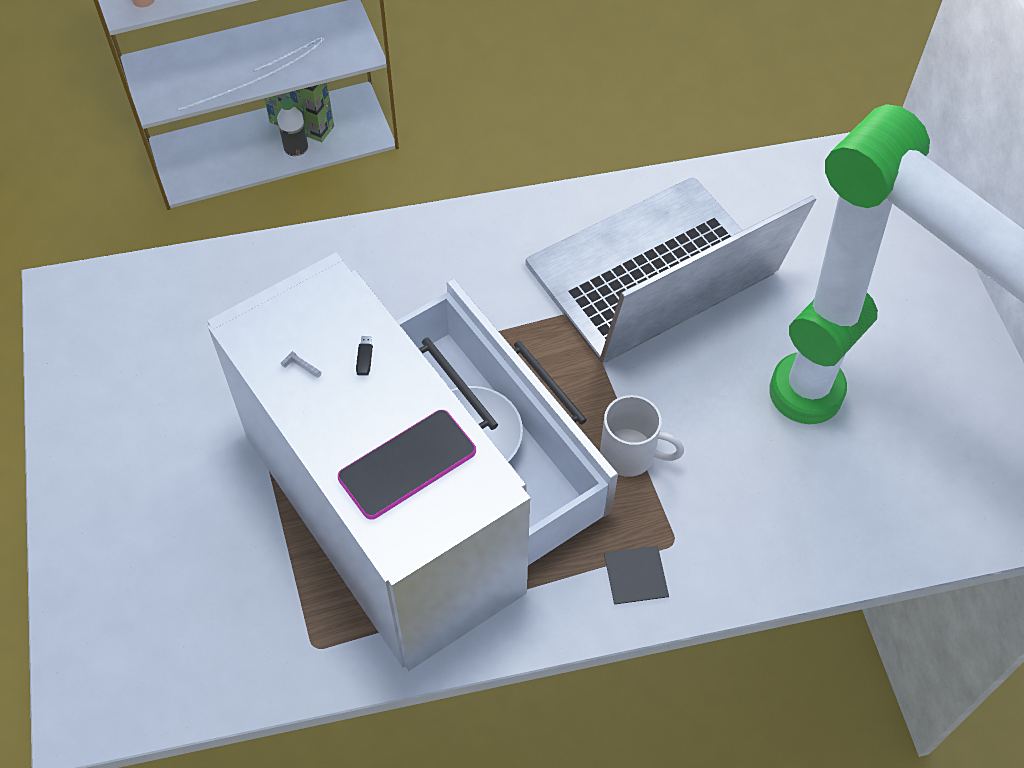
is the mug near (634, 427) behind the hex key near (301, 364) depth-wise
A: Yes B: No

A

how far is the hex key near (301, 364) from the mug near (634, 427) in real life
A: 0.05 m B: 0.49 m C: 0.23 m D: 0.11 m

B

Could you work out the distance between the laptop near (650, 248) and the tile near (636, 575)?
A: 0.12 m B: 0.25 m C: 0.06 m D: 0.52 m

D

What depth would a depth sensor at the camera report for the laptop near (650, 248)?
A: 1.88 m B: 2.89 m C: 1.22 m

A

